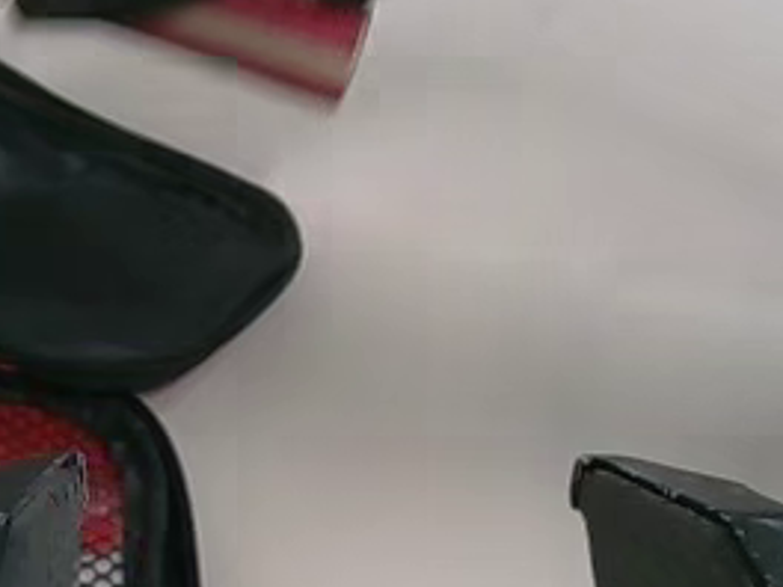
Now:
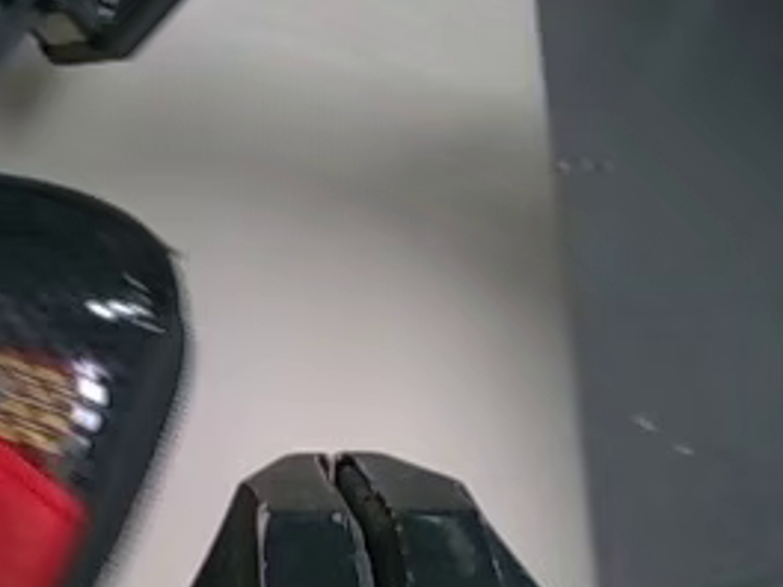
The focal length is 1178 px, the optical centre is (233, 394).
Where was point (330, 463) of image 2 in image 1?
on the gripper
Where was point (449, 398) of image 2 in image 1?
out of view
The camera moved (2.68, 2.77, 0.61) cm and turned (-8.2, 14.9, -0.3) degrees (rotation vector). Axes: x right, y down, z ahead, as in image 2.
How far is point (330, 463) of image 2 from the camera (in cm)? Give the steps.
Match in image 1: it moves with the camera, so can't triangulate
Depth by eye ≈ 9.3 cm
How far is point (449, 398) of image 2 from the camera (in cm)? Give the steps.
Match in image 1: out of view, so can't triangulate
Depth by eye ≈ 24.4 cm
